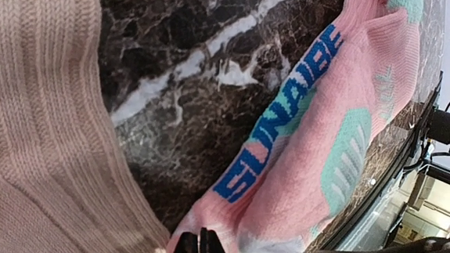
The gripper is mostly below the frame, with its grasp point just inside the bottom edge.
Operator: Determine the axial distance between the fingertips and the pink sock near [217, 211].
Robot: ~0.4 in
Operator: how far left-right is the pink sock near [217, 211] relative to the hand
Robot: right by 0.3 in
